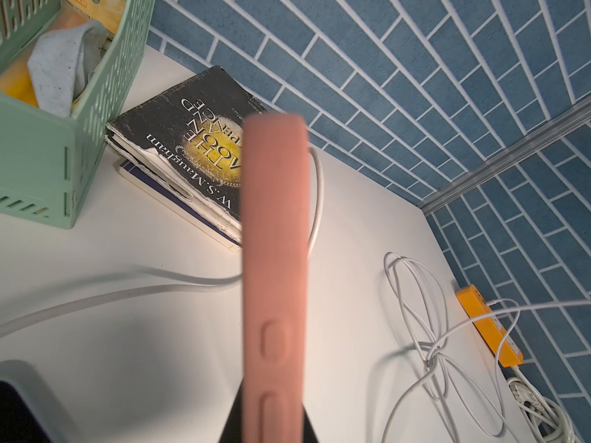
How much farther point <334, 162> is than the book near <185, 153> from the camera: 28.8 centimetres.
In camera coordinates, point <134, 353> has a depth of 14.9 centimetres.
Of point <341, 425> and point <479, 394>, the one farther from the camera is point <479, 394>.
Of the two, point <475, 332> and point <192, 51>, the one nearest the camera is point <192, 51>.
